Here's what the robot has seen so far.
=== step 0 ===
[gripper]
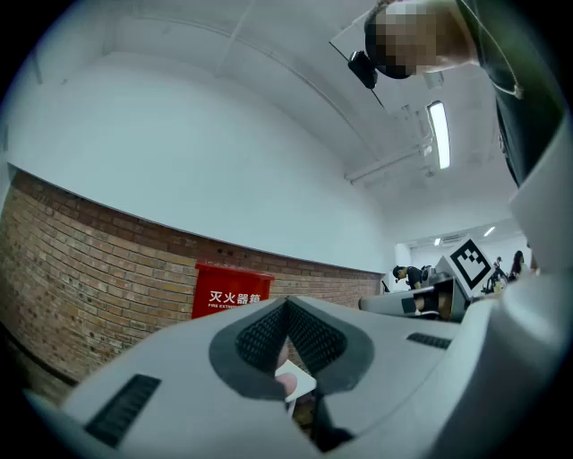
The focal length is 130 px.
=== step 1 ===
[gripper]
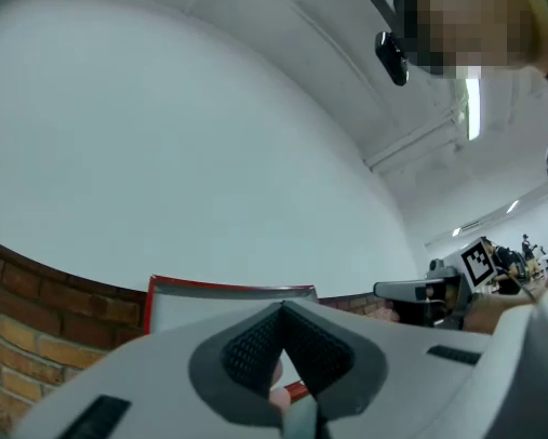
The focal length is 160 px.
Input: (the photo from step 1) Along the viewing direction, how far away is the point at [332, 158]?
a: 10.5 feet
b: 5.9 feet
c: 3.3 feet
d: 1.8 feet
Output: c
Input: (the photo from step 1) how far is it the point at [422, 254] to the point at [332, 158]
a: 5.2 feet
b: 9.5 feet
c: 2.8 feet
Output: b
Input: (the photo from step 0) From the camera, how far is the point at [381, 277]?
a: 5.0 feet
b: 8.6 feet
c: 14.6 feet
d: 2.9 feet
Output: b
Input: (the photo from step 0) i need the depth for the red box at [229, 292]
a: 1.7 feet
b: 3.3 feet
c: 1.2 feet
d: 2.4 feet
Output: a
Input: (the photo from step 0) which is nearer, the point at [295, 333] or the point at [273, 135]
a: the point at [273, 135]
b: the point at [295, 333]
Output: b
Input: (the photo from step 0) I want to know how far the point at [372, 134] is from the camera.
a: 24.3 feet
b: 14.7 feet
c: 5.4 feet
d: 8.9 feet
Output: c
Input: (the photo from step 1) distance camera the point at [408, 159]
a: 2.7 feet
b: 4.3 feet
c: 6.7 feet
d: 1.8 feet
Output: c
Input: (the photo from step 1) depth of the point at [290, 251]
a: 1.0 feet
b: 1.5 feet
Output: b
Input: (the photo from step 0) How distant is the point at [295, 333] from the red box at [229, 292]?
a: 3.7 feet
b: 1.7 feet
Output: b
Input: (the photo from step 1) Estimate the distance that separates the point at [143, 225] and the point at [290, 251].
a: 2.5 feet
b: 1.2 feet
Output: b
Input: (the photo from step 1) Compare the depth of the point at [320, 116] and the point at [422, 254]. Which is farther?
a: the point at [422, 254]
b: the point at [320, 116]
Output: a
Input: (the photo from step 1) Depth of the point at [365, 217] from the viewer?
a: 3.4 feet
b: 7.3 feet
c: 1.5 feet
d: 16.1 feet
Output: a
